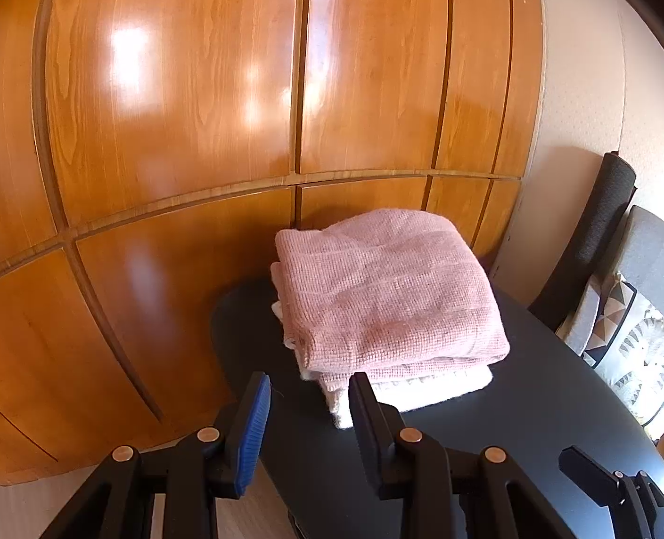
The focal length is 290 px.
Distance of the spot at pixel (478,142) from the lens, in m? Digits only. 0.687
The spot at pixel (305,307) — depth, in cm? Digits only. 26.8
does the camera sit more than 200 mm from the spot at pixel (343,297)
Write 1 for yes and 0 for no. 1
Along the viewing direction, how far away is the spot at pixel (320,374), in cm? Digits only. 24.5
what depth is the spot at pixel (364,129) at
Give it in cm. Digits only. 48.4
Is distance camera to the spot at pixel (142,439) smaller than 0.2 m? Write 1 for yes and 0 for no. 0
